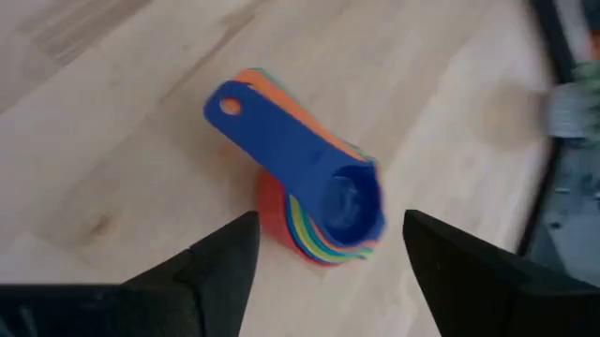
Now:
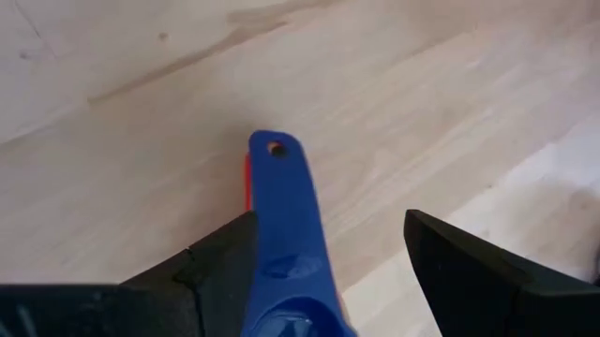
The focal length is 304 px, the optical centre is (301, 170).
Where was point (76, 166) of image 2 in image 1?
[162, 150]
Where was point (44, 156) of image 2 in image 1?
[142, 148]
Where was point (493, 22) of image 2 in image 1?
out of view
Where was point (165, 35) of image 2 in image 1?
[187, 46]
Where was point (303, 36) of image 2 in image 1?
[269, 21]
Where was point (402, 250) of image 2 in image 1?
[398, 154]
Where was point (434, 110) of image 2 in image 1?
[373, 45]
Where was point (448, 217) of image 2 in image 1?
[419, 120]
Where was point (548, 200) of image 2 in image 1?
[485, 88]
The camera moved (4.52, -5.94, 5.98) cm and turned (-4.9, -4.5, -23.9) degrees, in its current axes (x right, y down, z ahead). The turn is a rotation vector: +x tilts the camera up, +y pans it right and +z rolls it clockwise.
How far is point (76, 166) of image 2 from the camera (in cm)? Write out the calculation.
In image 1: (162, 150)
Lens distortion: small
Without the rotation = (162, 150) rotated by (4.9, 4.5, 23.9) degrees = (212, 76)
Parallax in x = 212 - 76 = 136 px
Pixels from centre = 212 - 301 = -89 px
Depth = (focal length × move right - pixels from centre × move ahead) / parallax = (304 × 4.52 - (-89) × 5.98) / 136 = (1374.08 - (-532.22)) / 136 = 1906.3 / 136 = 14.0 cm
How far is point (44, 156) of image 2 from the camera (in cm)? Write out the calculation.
In image 1: (142, 148)
Lens distortion: small
Without the rotation = (142, 148) rotated by (4.9, 4.5, 23.9) degrees = (195, 67)
Parallax in x = 195 - 44 = 151 px
Pixels from centre = 195 - 301 = -106 px
Depth = (focal length × move right - pixels from centre × move ahead) / parallax = (304 × 4.52 - (-106) × 5.98) / 151 = (1374.08 - (-633.88)) / 151 = 2007.96 / 151 = 13.3 cm
